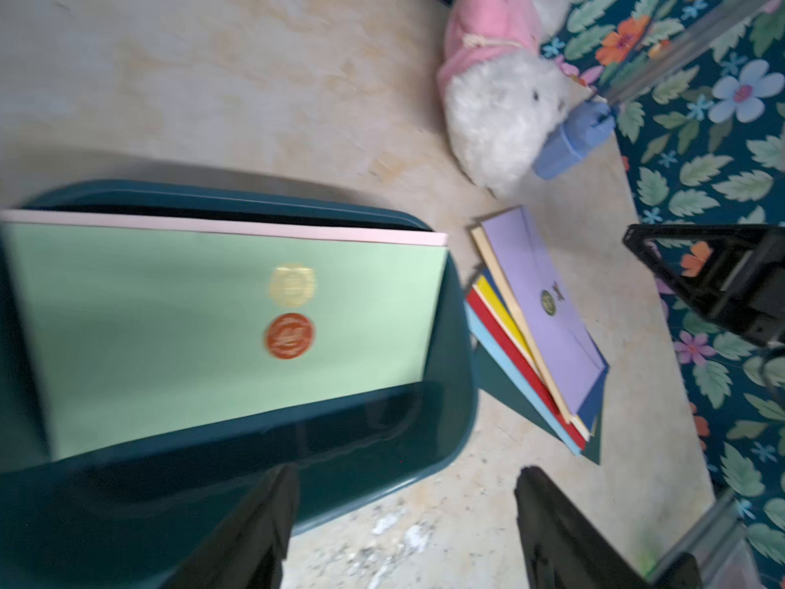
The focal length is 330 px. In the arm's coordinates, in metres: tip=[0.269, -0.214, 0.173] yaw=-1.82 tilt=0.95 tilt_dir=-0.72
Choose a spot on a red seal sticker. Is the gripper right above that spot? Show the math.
Red seal sticker: at (288, 336)
Spot straight below the gripper: (290, 448)
Offset right in the image: about -0.018 m
Offset up in the image: about 0.059 m
Image right, in the arm's axes = (cos(yaw), sin(yaw)) = (cos(-1.82), sin(-1.82)) = (-0.247, -0.969)
Image up, in the arm's axes = (-sin(yaw), cos(yaw)) = (0.969, -0.247)
Move = offset right * image right + offset up * image up = -0.018 * (-0.247, -0.969) + 0.059 * (0.969, -0.247) = (0.062, 0.003) m
New position = tip + move = (0.269, -0.214) + (0.062, 0.003) = (0.331, -0.211) m
Length of the move = sqrt(0.062^2 + 0.003^2) = 0.062 m
Lined up (within 0.02 m)? 0.062 >= 0.02, so no
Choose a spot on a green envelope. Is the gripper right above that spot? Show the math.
Green envelope: at (147, 309)
Spot straight below the gripper: (290, 448)
Offset right in the image: about -0.084 m
Offset up in the image: about 0.061 m
Image right, in the arm's axes = (cos(yaw), sin(yaw)) = (cos(-1.82), sin(-1.82)) = (-0.247, -0.969)
Image up, in the arm's axes = (-sin(yaw), cos(yaw)) = (0.969, -0.247)
Move = offset right * image right + offset up * image up = -0.084 * (-0.247, -0.969) + 0.061 * (0.969, -0.247) = (0.080, 0.066) m
New position = tip + move = (0.269, -0.214) + (0.080, 0.066) = (0.349, -0.148) m
Length of the move = sqrt(0.080^2 + 0.066^2) = 0.104 m
Lined up (within 0.02 m)? 0.104 >= 0.02, so no
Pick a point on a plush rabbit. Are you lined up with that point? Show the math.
Plush rabbit: at (504, 89)
Spot straight below the gripper: (290, 448)
Offset right in the image: about 0.131 m
Offset up in the image: about 0.277 m
Image right, in the arm's axes = (cos(yaw), sin(yaw)) = (cos(-1.82), sin(-1.82)) = (-0.247, -0.969)
Image up, in the arm's axes = (-sin(yaw), cos(yaw)) = (0.969, -0.247)
Move = offset right * image right + offset up * image up = 0.131 * (-0.247, -0.969) + 0.277 * (0.969, -0.247) = (0.236, -0.195) m
New position = tip + move = (0.269, -0.214) + (0.236, -0.195) = (0.505, -0.409) m
Length of the move = sqrt(0.236^2 + (-0.195)^2) = 0.306 m
Lined up (within 0.02 m)? 0.306 >= 0.02, so no
